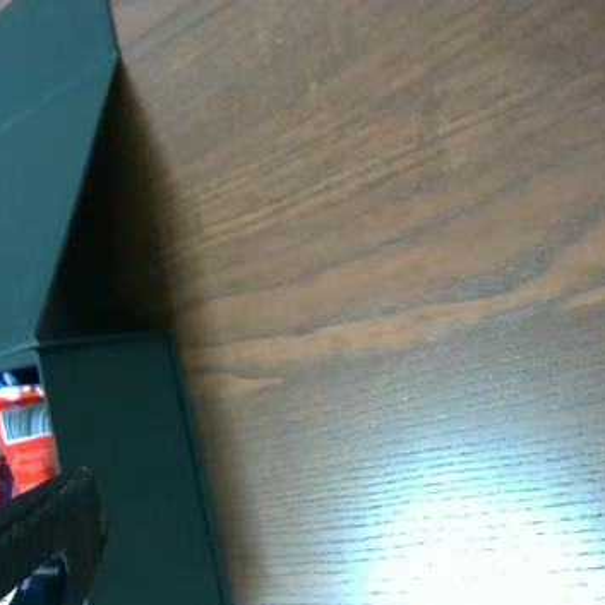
Give me the side offset to the lid seen at x=19, y=83, measured from the fingertips. [inches] left: 9.2
need the TCP aimed at the lid seen at x=19, y=83, camera frame up or down? up
Sideways adjustment for the red snack packet seen at x=16, y=403 (inches)? left: 7.8
In the approach direction, what's the distance between the fingertips and the red snack packet seen at x=16, y=403 (inches)? Number only. 7.4
